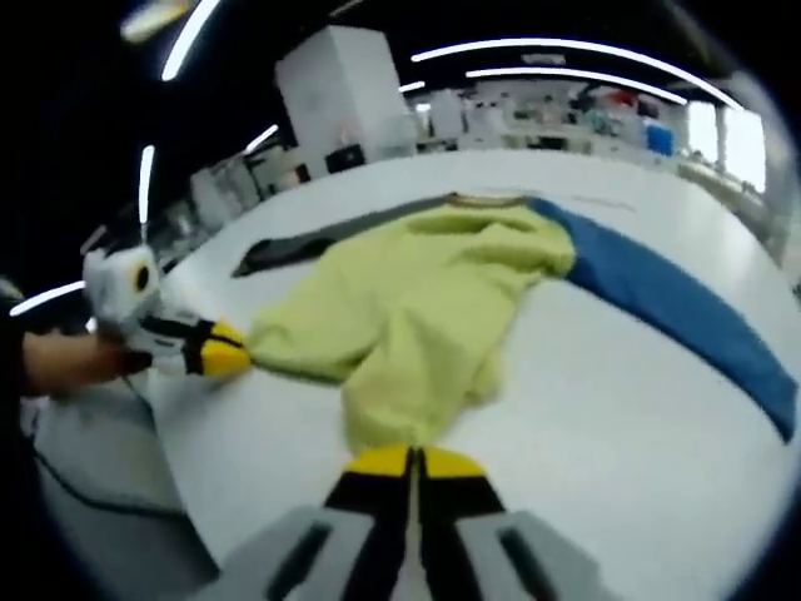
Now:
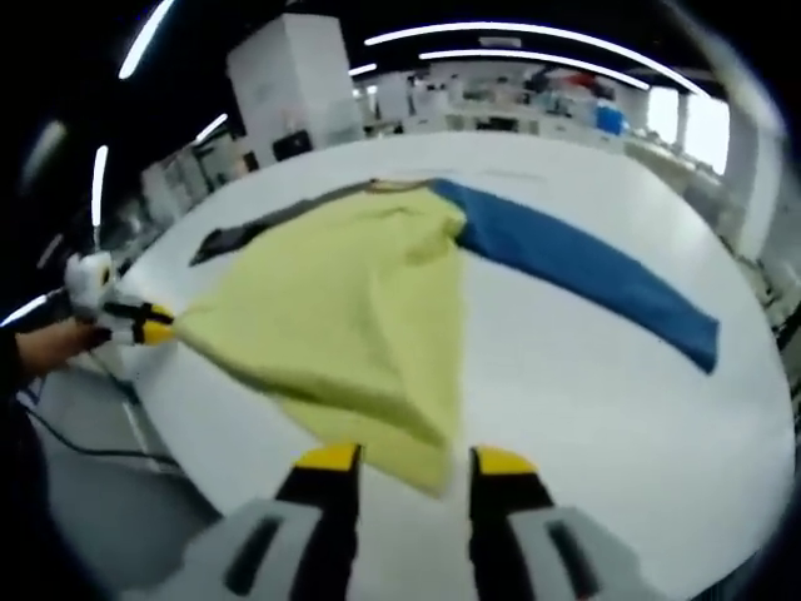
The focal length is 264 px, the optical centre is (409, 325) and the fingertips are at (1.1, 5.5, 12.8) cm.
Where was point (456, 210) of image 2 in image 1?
[560, 231]
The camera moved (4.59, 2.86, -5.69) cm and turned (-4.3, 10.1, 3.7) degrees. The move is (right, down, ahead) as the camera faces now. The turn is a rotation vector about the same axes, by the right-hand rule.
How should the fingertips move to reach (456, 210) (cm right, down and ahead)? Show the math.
In image 1: (560, 231)
Lens distortion: too large to triangulate
Depth ≈ 30.1 cm
Right of the camera ≈ 5.8 cm
Down from the camera ≈ -14.2 cm
Offset = (right, down, depth) - fingertips = (5.8, -14.2, 30.1) - (1.1, 5.5, 12.8) = (4.7, -19.7, 17.3) cm
Is that point where the fingertips would close? no
